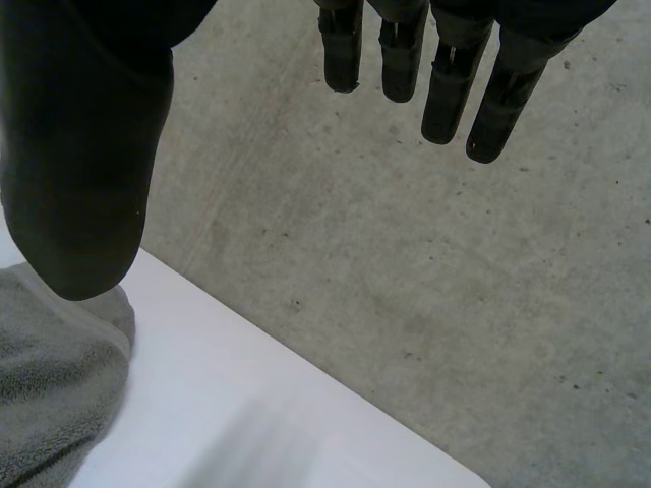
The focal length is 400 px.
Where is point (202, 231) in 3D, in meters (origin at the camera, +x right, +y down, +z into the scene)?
(-0.211, -0.017, 0.711)

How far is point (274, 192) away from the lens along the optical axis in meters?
0.674

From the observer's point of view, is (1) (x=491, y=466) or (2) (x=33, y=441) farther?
(1) (x=491, y=466)

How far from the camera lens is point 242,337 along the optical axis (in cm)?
65.5

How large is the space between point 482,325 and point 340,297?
22.7cm

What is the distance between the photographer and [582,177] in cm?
56.3

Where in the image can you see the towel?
(51, 377)

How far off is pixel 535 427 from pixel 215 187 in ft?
2.136

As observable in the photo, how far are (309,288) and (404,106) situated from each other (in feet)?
1.076

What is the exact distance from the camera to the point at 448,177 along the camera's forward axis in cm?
60.8

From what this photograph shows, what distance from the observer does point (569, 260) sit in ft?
1.901

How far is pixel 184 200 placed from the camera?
2.337 feet

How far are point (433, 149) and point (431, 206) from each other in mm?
86

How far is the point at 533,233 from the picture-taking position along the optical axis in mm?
587

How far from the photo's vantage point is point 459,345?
632 millimetres

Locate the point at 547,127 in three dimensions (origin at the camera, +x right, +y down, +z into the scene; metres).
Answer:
(0.321, -0.161, 0.566)

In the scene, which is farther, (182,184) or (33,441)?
(182,184)
